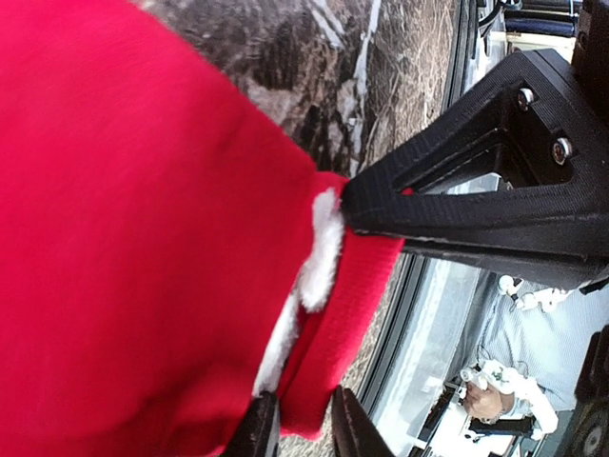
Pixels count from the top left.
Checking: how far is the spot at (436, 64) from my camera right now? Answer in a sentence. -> The range from the camera to the spot at (436, 64) is 161 millimeters.
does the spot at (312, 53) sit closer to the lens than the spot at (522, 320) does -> Yes
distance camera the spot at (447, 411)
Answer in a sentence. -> Looking through the camera, the spot at (447, 411) is about 734 millimeters away.
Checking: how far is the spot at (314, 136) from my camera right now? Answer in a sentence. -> The distance between the lens and the spot at (314, 136) is 87 millimeters.
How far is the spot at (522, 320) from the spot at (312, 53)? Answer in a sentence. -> The spot at (522, 320) and the spot at (312, 53) sit about 905 millimeters from each other.
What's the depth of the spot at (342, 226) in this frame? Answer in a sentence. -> The spot at (342, 226) appears at a camera distance of 89 millimeters.
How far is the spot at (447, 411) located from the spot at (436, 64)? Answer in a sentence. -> The direct distance between the spot at (447, 411) and the spot at (436, 64) works out to 888 millimeters.
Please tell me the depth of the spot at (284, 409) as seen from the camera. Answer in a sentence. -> In this image, the depth of the spot at (284, 409) is roughly 84 millimeters.
